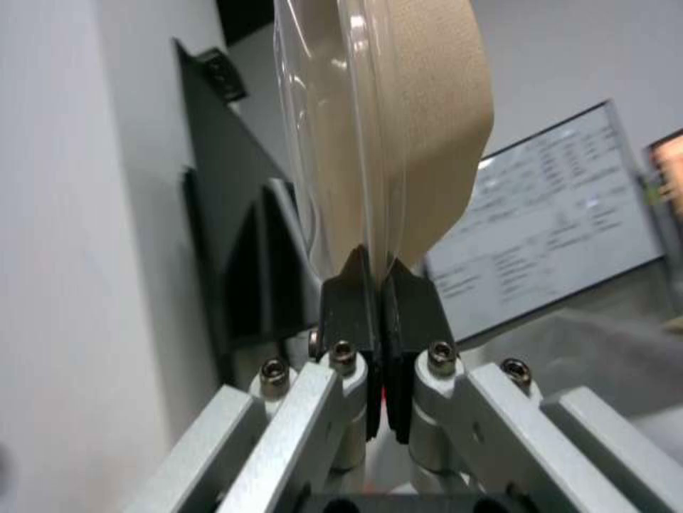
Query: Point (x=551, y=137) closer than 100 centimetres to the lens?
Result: no
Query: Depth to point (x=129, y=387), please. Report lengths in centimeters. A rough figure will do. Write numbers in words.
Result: eighty centimetres
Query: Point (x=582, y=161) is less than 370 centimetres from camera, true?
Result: yes
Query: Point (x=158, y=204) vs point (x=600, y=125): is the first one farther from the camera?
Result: no
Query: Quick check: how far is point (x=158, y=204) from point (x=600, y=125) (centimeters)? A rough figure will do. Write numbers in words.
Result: two hundred sixty-four centimetres
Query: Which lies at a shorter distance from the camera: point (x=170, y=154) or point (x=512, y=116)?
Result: point (x=170, y=154)
